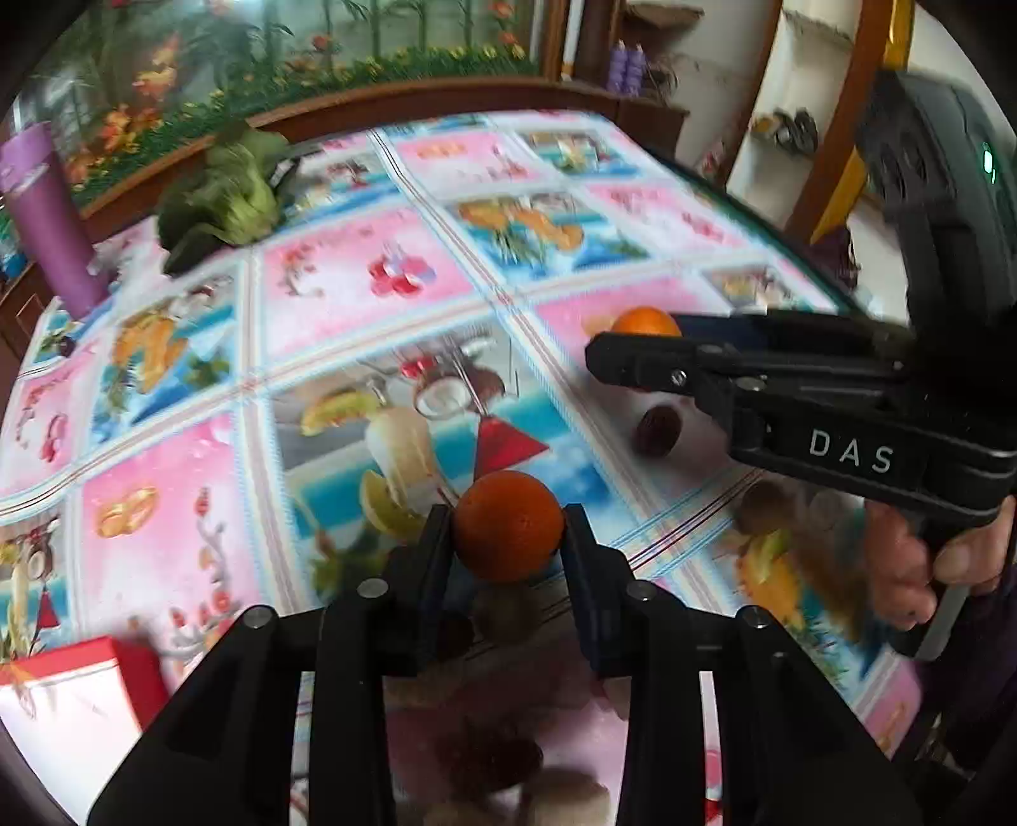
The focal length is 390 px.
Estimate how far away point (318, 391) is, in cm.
16.9
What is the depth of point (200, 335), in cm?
18.6
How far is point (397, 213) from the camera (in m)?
0.267
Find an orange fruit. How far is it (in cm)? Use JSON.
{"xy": [506, 523], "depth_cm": 10.2}
